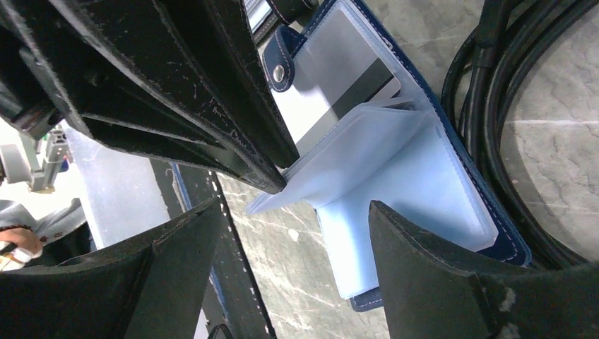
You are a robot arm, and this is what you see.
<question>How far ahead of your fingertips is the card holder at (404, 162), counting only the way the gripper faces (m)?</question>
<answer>0.014 m</answer>
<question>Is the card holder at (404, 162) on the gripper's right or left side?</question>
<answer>Right</answer>
